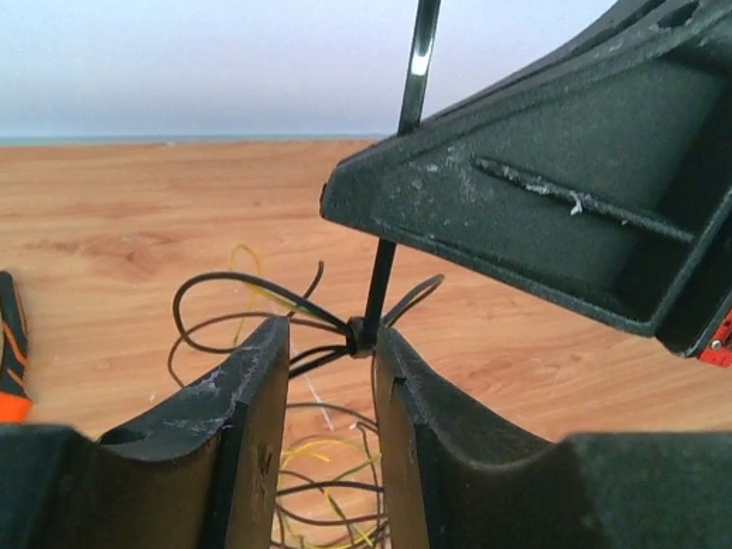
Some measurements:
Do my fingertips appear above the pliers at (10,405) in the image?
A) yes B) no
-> A
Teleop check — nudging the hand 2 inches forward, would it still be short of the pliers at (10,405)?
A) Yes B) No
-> A
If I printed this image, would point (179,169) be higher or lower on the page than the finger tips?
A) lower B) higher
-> B
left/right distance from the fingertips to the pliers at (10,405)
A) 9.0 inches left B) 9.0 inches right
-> A
